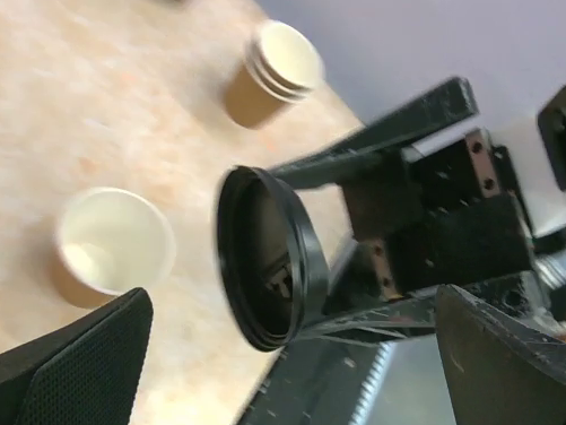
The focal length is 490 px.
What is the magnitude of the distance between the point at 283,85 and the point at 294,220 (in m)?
0.378

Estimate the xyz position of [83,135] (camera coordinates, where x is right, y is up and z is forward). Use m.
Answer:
(-0.203, 0.078, 0.502)

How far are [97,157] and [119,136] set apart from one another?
0.038m

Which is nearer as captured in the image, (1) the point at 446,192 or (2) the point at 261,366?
(1) the point at 446,192

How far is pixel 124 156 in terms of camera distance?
1.705 feet

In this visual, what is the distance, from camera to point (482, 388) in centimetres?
10.9

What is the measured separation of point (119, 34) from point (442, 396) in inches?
24.19

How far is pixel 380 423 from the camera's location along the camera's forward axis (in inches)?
22.07

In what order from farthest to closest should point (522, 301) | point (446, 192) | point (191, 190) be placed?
point (191, 190), point (446, 192), point (522, 301)

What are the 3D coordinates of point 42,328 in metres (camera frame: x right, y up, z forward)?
(-0.199, -0.096, 0.402)

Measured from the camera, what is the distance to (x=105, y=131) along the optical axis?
1.703ft

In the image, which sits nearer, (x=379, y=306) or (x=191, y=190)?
(x=379, y=306)

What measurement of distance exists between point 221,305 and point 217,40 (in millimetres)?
381

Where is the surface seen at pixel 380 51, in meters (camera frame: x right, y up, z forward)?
(0.158, 0.261, 0.801)

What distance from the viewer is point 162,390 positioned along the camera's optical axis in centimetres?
43.6

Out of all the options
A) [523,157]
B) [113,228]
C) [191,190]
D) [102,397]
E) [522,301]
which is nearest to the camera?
[102,397]

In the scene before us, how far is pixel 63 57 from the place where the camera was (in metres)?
0.528

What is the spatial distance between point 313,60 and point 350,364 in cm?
36.2

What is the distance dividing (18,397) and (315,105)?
714 millimetres

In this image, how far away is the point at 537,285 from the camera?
0.221 meters

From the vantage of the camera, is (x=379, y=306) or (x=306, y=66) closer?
(x=379, y=306)

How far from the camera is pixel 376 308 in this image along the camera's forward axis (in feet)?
0.777

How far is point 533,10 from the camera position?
2.201ft
